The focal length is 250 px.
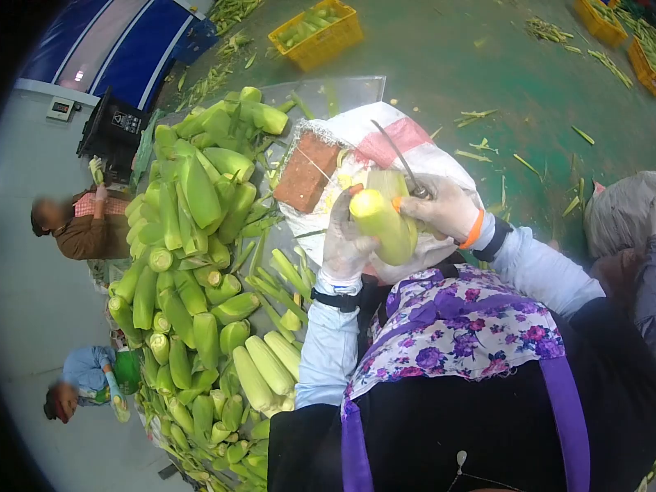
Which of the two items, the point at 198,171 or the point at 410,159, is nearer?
the point at 198,171

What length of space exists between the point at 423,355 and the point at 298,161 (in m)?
0.546

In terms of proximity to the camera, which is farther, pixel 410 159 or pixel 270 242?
pixel 270 242

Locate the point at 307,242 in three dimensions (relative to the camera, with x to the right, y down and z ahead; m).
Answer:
(-0.051, -0.008, 0.626)

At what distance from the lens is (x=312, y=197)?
2.022 ft

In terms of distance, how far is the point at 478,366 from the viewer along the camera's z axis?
0.175m

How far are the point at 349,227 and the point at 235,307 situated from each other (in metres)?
0.488

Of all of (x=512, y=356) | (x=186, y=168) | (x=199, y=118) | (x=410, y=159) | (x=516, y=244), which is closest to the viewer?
(x=512, y=356)

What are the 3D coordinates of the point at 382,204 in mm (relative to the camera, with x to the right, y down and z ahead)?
(64, -49, 292)

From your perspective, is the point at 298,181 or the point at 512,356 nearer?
the point at 512,356

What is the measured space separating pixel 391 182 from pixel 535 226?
1365 millimetres

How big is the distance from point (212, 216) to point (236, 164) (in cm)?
16.3

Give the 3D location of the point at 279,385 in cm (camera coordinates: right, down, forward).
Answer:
(-13.5, 35.2, 57.0)

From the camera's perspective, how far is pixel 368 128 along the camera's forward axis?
23.55 inches

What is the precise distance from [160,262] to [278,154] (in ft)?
1.543

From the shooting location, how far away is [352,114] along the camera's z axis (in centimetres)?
61.1

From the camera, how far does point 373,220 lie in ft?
0.967

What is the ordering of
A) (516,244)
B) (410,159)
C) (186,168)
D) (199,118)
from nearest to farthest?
(516,244) → (186,168) → (410,159) → (199,118)

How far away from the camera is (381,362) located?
0.733ft

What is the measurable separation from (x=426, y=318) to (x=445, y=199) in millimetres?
151

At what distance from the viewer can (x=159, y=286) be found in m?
0.690

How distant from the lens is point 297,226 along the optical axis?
636 millimetres

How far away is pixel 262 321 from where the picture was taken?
71.3 cm
